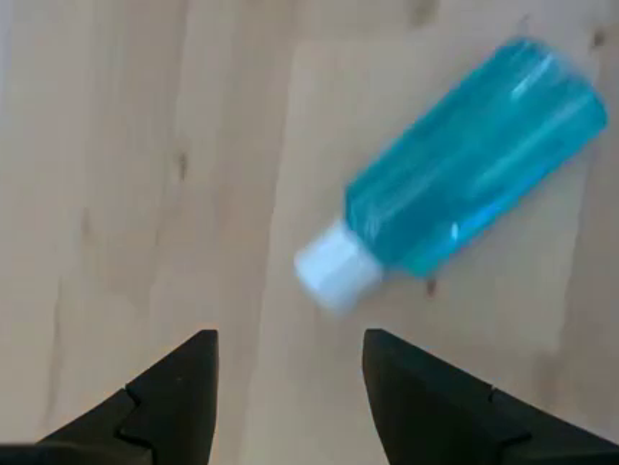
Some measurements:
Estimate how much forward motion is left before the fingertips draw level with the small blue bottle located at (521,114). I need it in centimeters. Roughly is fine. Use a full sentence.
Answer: The approach depth from the fingertips to the small blue bottle located at (521,114) is about 3 centimeters.
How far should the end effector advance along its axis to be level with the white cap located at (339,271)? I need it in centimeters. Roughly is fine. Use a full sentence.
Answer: The approach-axis offset between the TCP and the white cap located at (339,271) is 4 centimeters.
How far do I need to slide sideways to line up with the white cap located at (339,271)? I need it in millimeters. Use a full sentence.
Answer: Measured left/right from the fingertips, the white cap located at (339,271) sits 18 millimeters to the right.
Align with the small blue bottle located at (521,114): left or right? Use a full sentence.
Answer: With the gripper as reference, the small blue bottle located at (521,114) sits to the right.
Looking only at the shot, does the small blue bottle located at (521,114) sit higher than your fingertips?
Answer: Yes.
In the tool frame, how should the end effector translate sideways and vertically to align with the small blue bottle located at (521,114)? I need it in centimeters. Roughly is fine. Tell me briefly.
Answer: Shift 6 centimeters to the right and 5 centimeters up.
